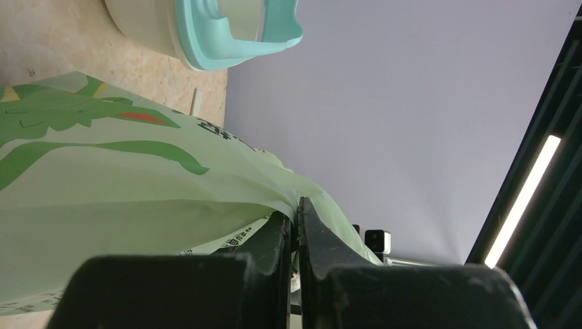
If I'm looking through this camera, how far away is pixel x=393, y=195?
The distance from the camera to pixel x=393, y=195 is 101.9 cm.
If I'm looking through this camera, how far away is pixel x=530, y=160?
The distance from the camera to pixel x=530, y=160 is 217.7 cm.
If I'm looking through this camera, how far away is pixel x=564, y=284?
The distance from the camera to pixel x=564, y=284 is 198.5 cm.
If I'm looking through this camera, how far away is pixel x=429, y=61?
The distance from the camera to pixel x=429, y=61 is 85.7 cm.
If I'm looking through this camera, how far away is pixel x=337, y=59?
The distance from the camera to pixel x=337, y=59 is 86.9 cm.
If I'm looking through this camera, how far away is pixel x=327, y=46?
The distance from the camera to pixel x=327, y=46 is 85.8 cm.
What distance is pixel x=232, y=46 from the camera at?
Pixel x=232, y=46 has a depth from the camera of 34.4 cm.
What distance is there between pixel x=327, y=46 and pixel x=393, y=195?
Measured point to point, pixel x=327, y=46 and pixel x=393, y=195 are 53.4 cm apart.
